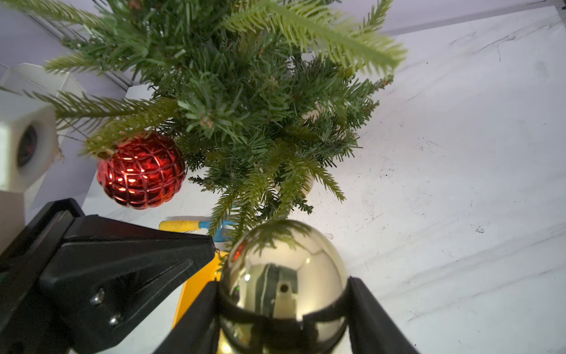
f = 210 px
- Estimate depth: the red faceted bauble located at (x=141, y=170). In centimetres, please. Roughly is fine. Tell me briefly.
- It's 15 centimeters away.
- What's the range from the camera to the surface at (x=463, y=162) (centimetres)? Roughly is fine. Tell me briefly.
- 36 centimeters.
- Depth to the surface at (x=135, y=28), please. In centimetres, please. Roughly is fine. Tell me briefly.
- Looks like 10 centimeters.
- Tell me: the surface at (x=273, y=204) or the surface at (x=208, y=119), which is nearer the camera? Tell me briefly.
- The surface at (x=208, y=119), I think.
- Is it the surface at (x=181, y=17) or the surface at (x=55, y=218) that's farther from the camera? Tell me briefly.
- The surface at (x=55, y=218) is deeper.
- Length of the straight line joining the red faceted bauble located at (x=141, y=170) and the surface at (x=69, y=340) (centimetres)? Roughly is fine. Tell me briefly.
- It's about 10 centimeters.
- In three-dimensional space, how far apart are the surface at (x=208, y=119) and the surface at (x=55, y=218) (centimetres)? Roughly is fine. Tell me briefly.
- Roughly 13 centimeters.
